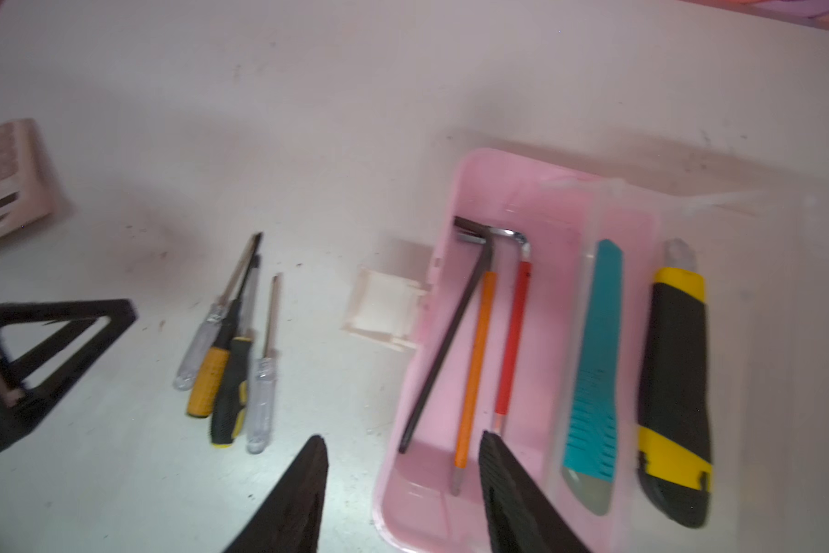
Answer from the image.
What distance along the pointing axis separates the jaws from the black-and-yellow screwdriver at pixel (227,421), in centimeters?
11.9

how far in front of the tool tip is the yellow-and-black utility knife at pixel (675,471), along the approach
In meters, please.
0.048

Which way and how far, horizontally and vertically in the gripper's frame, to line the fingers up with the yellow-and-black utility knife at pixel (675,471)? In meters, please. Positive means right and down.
(0.162, 0.087)

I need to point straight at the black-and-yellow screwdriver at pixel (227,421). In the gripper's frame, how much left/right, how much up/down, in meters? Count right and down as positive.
(-0.140, 0.130)

